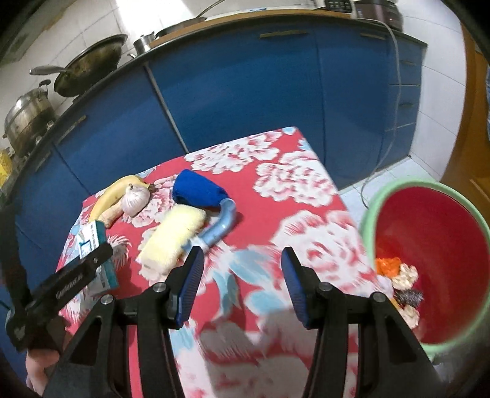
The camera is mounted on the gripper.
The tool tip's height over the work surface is 46 mm.
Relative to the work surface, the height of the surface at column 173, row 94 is 107 mm.
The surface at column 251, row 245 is 0 mm above the work surface.
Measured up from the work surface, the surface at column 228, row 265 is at 0 mm.
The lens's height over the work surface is 162 mm.
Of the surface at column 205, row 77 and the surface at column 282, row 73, the surface at column 282, row 73 is lower.
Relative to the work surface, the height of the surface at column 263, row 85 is 47 mm.
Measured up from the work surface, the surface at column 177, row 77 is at 146 mm.
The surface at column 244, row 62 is 126 mm above the work surface.
